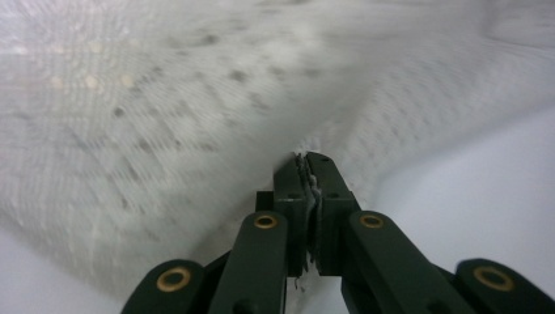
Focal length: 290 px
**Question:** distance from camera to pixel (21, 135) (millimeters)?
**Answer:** 131 millimeters.

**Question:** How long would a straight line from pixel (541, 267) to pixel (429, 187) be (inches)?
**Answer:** 2.2 inches.

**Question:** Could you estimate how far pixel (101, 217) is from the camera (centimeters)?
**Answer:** 11.4 centimeters.

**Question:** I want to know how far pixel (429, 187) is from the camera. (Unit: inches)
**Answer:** 5.4 inches.

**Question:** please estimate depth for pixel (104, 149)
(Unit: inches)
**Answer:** 5.1 inches.

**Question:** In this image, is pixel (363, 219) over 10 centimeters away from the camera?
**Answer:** No.

